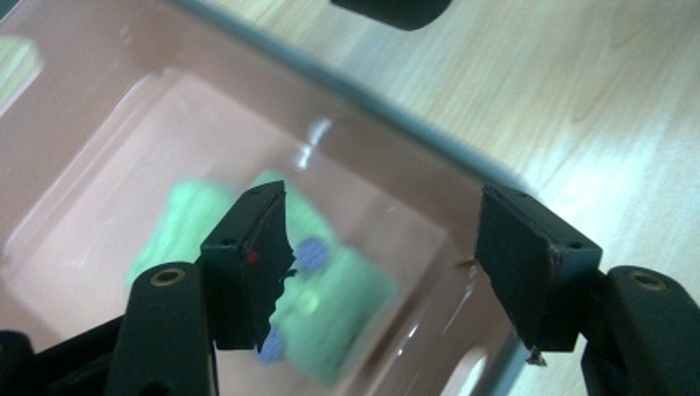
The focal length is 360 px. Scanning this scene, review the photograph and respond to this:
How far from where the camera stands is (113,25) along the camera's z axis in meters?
0.204

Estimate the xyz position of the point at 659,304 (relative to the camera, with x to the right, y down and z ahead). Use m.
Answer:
(0.052, 0.018, 0.060)

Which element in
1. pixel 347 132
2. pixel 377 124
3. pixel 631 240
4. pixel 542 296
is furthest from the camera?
pixel 631 240

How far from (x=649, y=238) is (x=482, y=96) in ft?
0.404

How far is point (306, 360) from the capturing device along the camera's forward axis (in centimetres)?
15.9

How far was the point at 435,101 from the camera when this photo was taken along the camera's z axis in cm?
22.7

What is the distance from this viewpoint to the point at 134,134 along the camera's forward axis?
9.24 inches

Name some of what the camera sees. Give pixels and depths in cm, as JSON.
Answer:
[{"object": "glove", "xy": [331, 309], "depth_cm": 16.2}]

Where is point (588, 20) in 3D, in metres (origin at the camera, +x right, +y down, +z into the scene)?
(0.156, -0.116, 0.232)

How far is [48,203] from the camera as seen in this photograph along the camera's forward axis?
22.6 cm

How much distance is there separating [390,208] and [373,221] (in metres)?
0.012

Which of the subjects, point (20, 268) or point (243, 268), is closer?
point (243, 268)

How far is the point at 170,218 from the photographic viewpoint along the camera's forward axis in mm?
165

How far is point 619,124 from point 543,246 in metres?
0.196

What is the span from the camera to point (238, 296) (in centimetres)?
7.3

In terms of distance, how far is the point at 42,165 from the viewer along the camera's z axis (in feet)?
0.716

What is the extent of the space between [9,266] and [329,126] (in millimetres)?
217

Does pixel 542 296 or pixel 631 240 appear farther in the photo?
pixel 631 240
